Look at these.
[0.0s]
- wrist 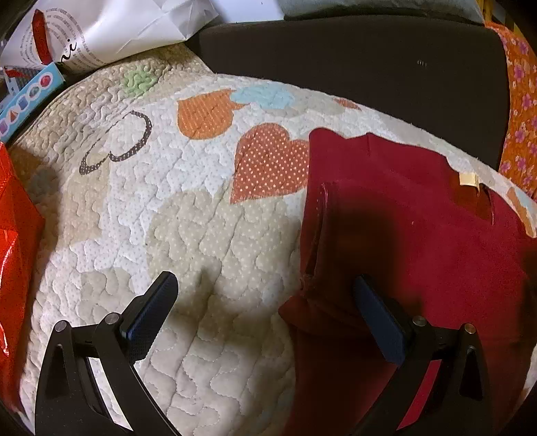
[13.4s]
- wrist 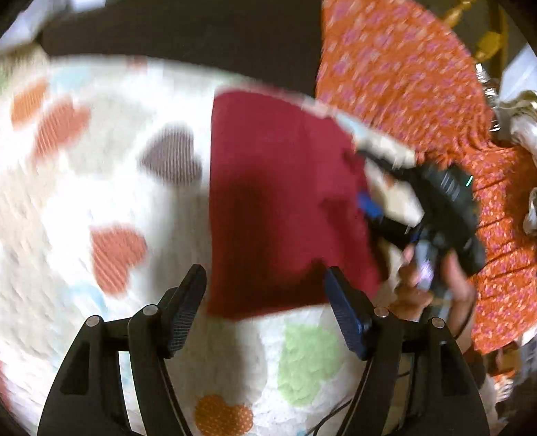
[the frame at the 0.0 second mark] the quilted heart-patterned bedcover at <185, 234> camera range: 15 cm
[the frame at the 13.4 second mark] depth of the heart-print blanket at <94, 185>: 15 cm
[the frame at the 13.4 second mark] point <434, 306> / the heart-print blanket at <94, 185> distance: 35 cm
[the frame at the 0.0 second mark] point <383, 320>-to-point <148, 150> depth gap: 12 cm
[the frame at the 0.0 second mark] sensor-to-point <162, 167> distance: 18 cm
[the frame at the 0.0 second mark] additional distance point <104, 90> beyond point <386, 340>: 16 cm
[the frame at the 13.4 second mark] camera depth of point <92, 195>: 15 cm
